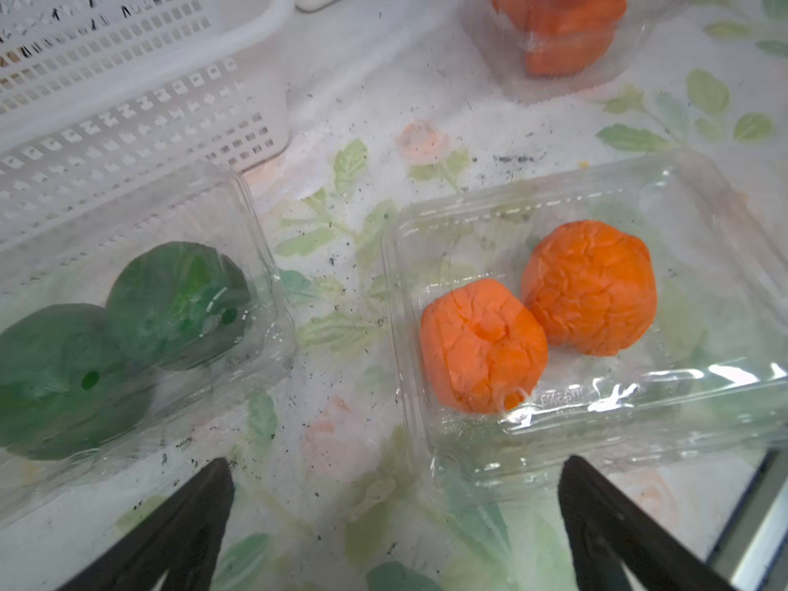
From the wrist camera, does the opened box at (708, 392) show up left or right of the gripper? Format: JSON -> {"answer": "right"}
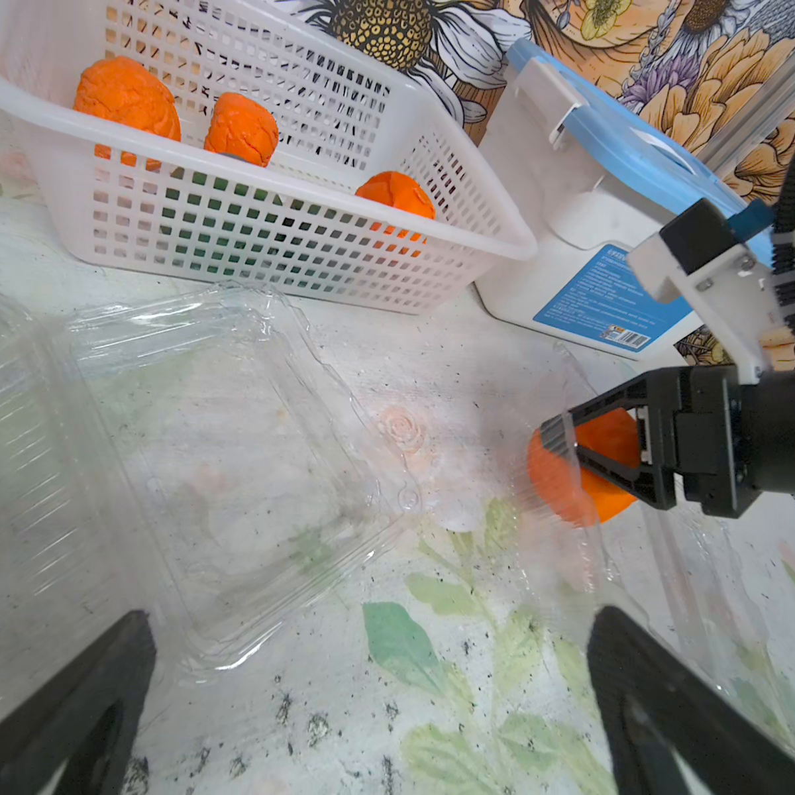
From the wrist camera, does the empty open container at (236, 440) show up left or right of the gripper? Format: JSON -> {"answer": "left"}
